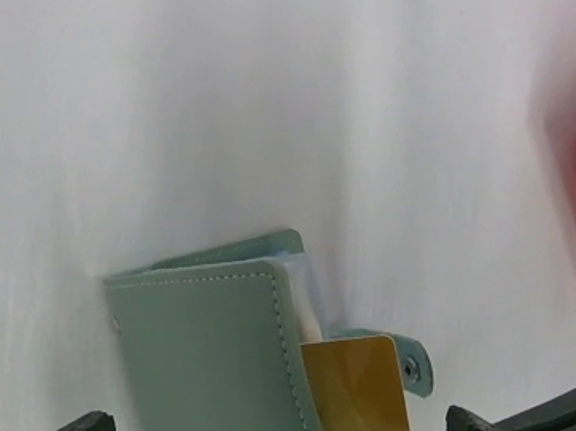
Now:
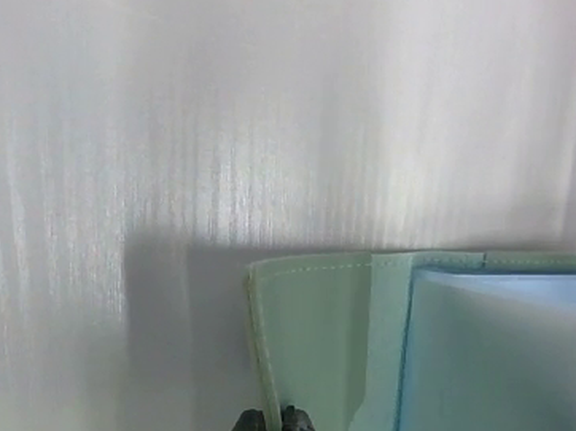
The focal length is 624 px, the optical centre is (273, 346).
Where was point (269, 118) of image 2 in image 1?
hidden
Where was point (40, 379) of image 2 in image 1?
out of view
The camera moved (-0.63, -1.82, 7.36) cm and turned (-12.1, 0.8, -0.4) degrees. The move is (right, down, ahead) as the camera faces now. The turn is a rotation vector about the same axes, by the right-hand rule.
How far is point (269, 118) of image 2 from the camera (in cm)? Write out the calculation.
In image 1: hidden, so can't triangulate
Estimated depth ≈ 14.5 cm
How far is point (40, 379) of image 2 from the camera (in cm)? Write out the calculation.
In image 1: out of view, so can't triangulate
Estimated depth ≈ 13.5 cm
